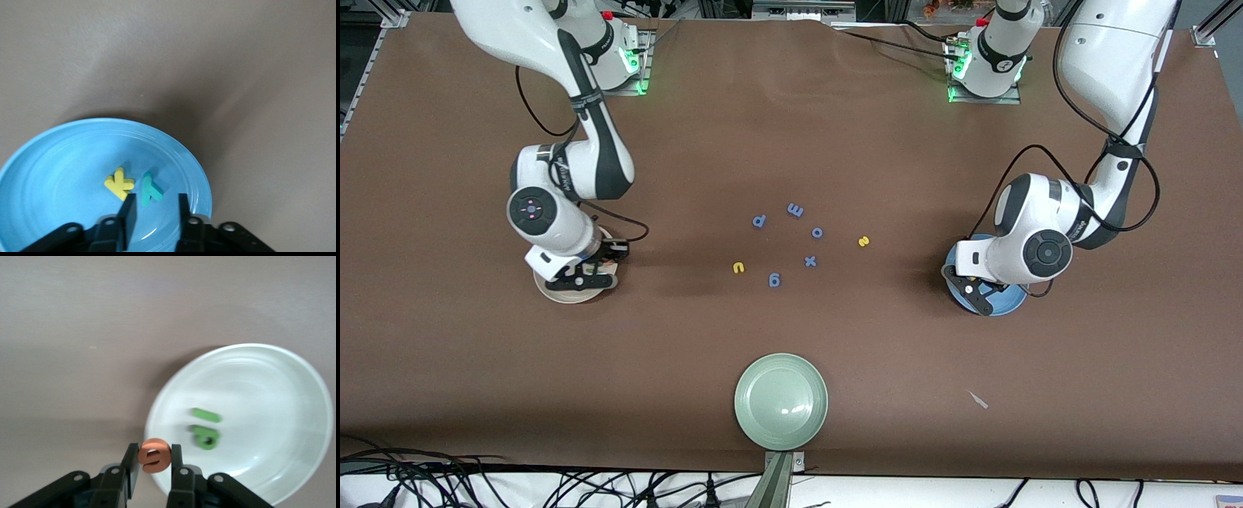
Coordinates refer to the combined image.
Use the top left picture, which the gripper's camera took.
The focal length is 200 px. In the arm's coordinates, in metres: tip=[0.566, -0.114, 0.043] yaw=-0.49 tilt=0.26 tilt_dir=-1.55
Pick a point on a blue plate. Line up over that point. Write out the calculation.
Blue plate: at (62, 173)
Going straight down, the gripper lands at: (153, 177)
Offset right in the picture ≈ -0.086 m
Offset up in the picture ≈ 0.012 m
Picture right, in the arm's axes = (cos(yaw), sin(yaw)) = (cos(-0.49), sin(-0.49)) = (0.882, -0.471)
Picture up, in the arm's axes = (-sin(yaw), cos(yaw)) = (0.471, 0.882)
Move = offset right × picture right + offset up × picture up = -0.086 × (0.882, -0.471) + 0.012 × (0.471, 0.882) = (-0.070, 0.051) m
New position = tip + move = (0.566, -0.114) + (-0.070, 0.051) = (0.496, -0.063) m
Length of the move = √((-0.070)² + 0.051²) = 0.087 m
Lined up already (within 0.02 m)? 0.087 ≥ 0.02, so no
